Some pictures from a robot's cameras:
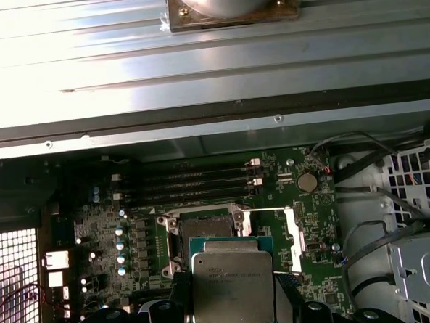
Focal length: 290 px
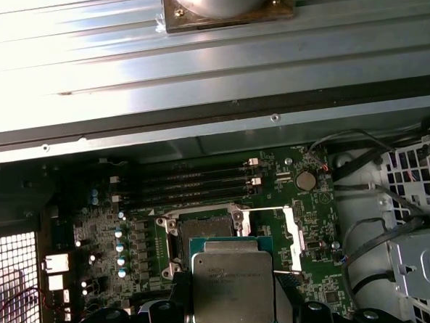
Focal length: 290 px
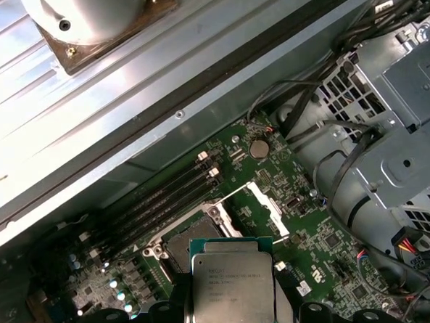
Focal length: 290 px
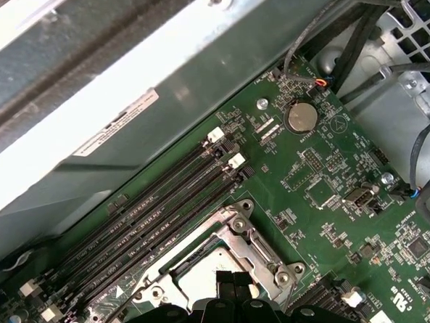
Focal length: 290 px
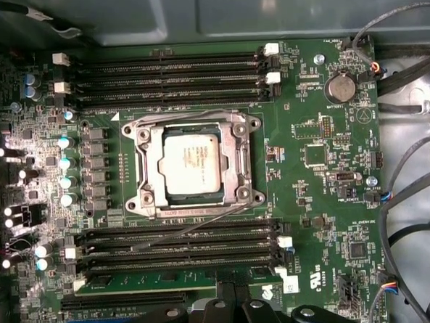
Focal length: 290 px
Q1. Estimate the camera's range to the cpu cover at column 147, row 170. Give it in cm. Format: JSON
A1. {"result_cm": 20.7}

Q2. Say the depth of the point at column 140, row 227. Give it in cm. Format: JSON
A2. {"result_cm": 20.8}

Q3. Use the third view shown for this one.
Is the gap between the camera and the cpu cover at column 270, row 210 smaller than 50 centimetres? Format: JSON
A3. {"result": true}

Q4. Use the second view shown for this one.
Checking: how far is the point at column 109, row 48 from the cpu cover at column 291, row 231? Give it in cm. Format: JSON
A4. {"result_cm": 29.4}

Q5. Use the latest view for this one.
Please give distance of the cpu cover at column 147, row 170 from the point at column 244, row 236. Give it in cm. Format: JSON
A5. {"result_cm": 8.5}

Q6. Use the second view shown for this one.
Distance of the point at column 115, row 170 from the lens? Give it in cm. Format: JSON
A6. {"result_cm": 30.5}

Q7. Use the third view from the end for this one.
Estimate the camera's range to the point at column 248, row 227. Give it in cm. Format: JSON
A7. {"result_cm": 30.4}

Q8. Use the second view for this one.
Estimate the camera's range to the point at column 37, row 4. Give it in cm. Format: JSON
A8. {"result_cm": 34.2}

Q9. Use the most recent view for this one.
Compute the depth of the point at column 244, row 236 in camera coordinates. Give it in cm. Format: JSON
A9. {"result_cm": 20.9}

